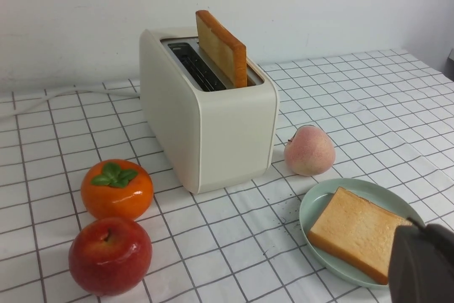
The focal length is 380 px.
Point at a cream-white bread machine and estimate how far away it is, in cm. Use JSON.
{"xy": [210, 126], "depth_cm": 45.2}
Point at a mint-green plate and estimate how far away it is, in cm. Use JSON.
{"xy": [315, 198], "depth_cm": 57.5}
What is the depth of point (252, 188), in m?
0.572
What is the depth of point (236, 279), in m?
0.450
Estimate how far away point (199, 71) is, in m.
0.494
